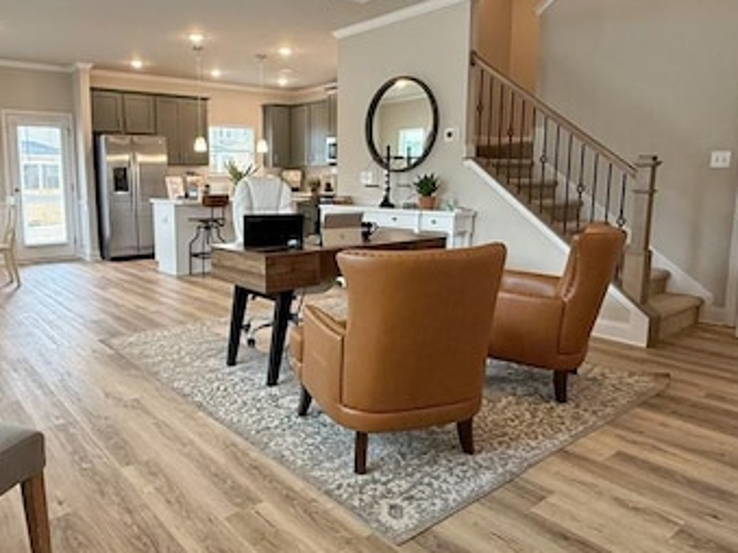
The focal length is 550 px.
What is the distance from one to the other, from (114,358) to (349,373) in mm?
2100

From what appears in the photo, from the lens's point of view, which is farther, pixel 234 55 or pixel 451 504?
pixel 234 55

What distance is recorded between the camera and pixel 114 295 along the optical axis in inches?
209

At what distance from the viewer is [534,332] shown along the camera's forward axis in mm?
2941

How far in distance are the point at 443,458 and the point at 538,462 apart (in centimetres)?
39

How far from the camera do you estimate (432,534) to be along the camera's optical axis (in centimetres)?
190

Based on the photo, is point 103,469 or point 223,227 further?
point 223,227

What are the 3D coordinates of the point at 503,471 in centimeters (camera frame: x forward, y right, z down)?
(230, 51, 77)

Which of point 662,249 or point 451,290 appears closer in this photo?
point 451,290

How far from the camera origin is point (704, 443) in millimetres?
2679

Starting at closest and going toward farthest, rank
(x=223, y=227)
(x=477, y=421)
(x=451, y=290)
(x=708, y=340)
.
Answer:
(x=451, y=290) → (x=477, y=421) → (x=708, y=340) → (x=223, y=227)

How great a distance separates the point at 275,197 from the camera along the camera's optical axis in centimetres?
470

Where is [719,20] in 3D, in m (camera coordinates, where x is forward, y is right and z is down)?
(4.56, 2.63, -1.98)

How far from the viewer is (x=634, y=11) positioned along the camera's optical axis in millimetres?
4937

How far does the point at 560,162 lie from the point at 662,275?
57.6 inches

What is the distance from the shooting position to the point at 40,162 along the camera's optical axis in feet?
23.1

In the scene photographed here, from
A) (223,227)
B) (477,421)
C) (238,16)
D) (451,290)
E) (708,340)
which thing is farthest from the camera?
(223,227)

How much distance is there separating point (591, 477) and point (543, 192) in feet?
12.0

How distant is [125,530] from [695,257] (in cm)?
472

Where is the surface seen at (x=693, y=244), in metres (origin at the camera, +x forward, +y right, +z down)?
(4.87, 2.58, -0.27)

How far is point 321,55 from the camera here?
706cm

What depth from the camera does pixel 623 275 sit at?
4.27 m

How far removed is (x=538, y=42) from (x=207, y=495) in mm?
5287
